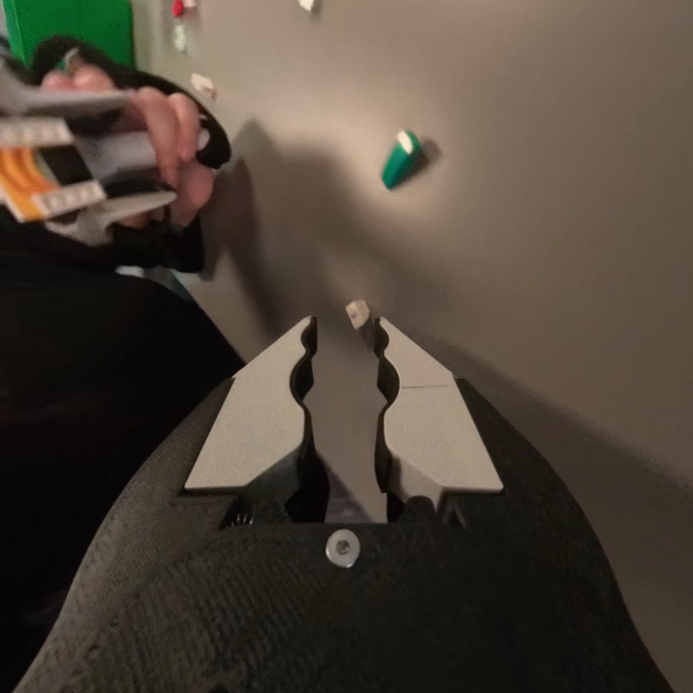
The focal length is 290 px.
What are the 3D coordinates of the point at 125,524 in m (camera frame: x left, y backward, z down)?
(0.043, -0.057, 0.035)

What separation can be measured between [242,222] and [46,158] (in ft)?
0.443

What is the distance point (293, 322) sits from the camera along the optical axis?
0.740 ft

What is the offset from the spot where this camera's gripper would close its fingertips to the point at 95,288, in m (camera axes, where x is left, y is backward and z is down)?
(0.274, -0.165, -0.050)

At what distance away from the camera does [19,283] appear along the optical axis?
0.278 metres

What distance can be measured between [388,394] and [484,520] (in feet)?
0.176

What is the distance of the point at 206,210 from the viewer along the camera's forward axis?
11.82 inches

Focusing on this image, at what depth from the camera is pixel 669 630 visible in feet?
0.330

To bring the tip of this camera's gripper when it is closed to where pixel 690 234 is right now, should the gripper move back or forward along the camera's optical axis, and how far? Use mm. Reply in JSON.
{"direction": "back", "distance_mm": 69}

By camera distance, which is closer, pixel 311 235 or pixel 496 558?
pixel 496 558

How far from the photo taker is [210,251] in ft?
1.010

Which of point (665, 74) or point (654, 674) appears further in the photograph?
point (665, 74)

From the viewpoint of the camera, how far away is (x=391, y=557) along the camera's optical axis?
0.049m

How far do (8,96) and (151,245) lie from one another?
22.6 cm

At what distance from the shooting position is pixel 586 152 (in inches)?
3.78

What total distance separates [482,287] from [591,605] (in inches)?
4.15

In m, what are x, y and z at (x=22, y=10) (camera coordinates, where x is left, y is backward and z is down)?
(0.334, -0.299, -0.346)

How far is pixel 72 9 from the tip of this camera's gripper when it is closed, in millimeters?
496

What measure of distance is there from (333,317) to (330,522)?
167 millimetres

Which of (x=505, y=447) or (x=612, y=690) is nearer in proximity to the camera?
(x=612, y=690)

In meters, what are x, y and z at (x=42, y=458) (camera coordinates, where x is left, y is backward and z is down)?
(0.229, -0.219, 0.084)

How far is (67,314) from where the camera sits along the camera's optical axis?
279mm

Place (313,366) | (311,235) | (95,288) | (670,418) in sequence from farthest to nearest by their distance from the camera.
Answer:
(95,288), (313,366), (311,235), (670,418)

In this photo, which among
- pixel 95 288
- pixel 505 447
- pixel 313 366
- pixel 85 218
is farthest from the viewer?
pixel 95 288

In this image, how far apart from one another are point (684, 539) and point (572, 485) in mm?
30

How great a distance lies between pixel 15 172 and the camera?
4.59 inches

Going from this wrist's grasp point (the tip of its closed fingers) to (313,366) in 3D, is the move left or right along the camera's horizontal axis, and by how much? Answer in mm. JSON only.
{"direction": "left", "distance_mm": 24}
